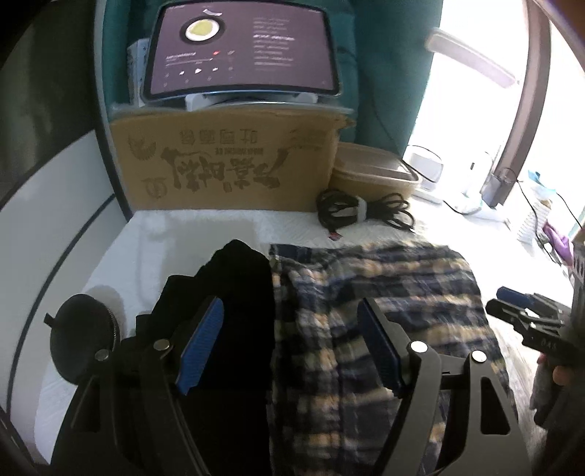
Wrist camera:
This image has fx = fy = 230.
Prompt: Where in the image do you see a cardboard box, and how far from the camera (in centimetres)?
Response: x=227, y=161, 23.3cm

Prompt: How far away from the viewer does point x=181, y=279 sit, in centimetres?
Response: 18.8cm

